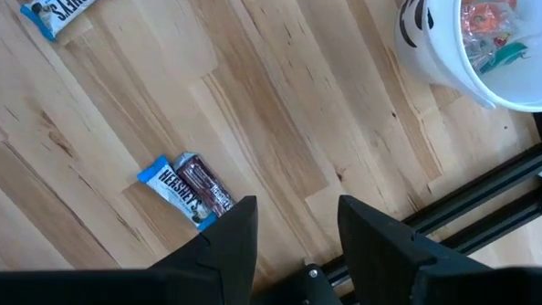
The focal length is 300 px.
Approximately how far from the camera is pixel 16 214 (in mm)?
311

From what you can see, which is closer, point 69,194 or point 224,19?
point 224,19

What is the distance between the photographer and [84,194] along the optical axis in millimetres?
313

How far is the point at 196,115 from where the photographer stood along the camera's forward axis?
304 mm

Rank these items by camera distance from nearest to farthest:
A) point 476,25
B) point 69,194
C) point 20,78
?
1. point 476,25
2. point 20,78
3. point 69,194

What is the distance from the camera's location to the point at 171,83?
29.4cm

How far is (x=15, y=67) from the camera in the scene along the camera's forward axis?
27.9 cm

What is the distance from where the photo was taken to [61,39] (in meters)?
0.28

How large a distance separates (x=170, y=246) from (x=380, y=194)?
0.820 feet

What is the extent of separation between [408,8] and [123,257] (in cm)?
39.0

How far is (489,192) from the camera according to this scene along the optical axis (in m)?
0.34

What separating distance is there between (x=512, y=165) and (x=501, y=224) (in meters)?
0.07

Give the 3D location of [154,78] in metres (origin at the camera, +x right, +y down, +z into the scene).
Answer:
(-0.114, -0.073, 0.292)

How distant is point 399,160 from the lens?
33.5cm

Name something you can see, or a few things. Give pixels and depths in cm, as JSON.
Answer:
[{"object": "white cup", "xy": [474, 47], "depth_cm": 24.9}]

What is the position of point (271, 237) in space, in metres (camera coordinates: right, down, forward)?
(0.001, 0.100, 0.344)

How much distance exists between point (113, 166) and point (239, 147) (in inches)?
5.22
